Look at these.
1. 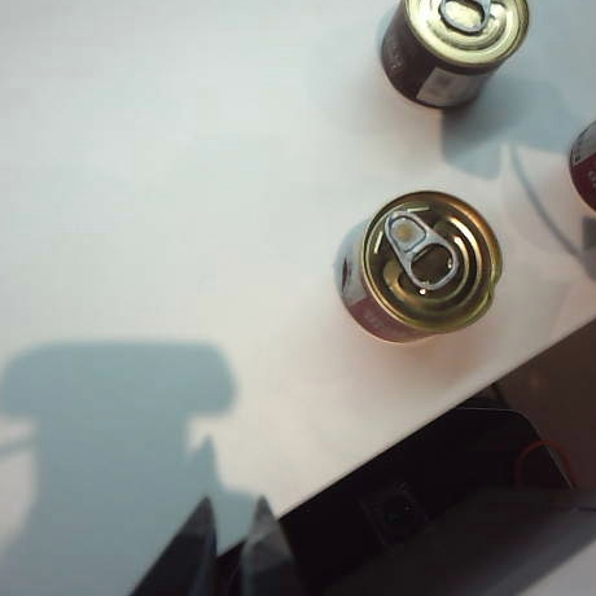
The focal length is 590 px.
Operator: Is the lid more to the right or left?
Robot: right
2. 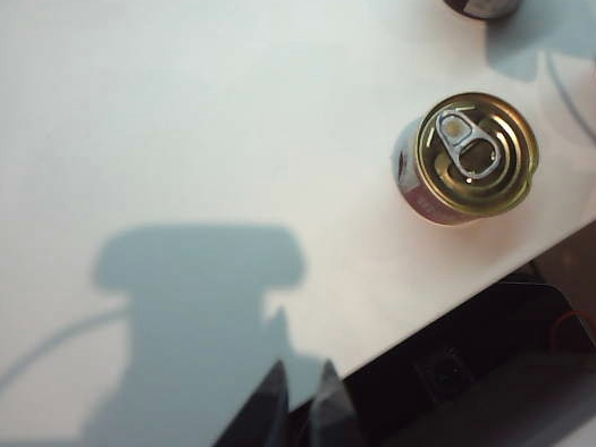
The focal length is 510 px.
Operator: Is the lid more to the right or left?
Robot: right
